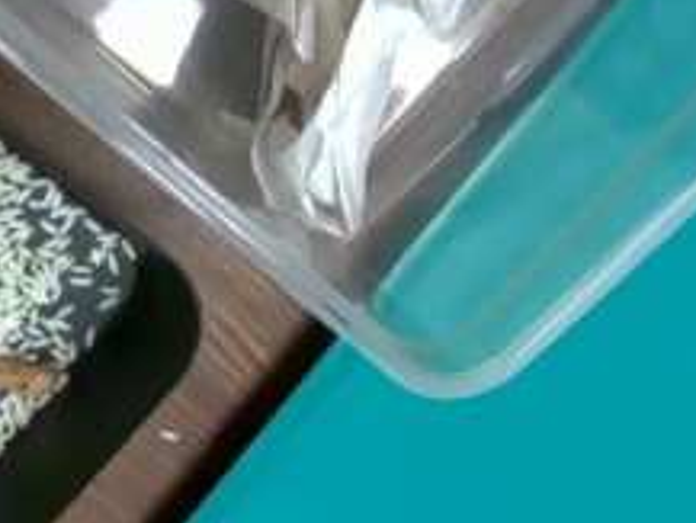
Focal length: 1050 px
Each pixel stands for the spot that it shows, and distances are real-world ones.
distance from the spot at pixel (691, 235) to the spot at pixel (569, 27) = 8.8 cm
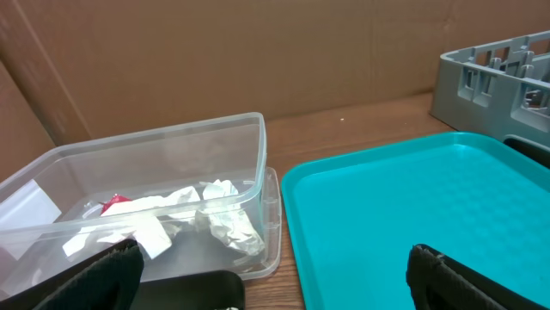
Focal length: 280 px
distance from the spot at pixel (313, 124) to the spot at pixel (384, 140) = 15.0 cm
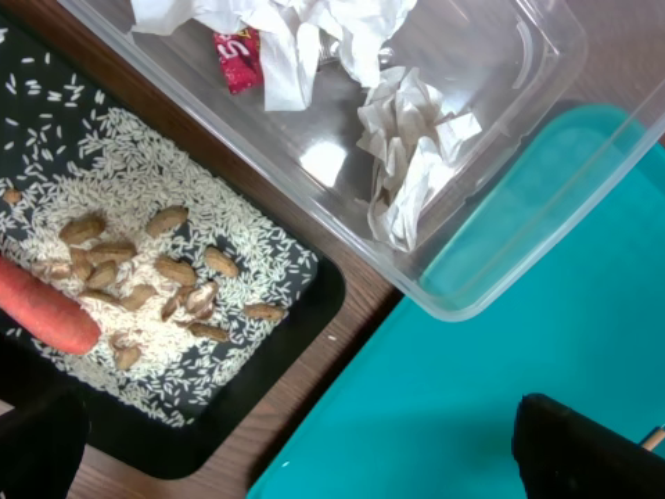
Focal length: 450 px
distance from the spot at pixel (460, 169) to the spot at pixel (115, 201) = 21.9 cm
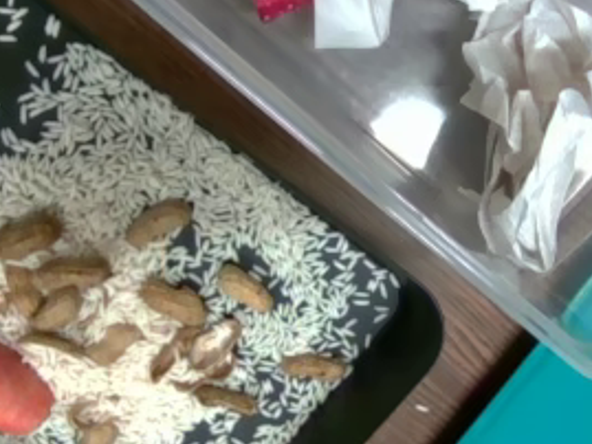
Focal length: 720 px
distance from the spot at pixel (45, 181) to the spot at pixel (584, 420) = 25.7 cm
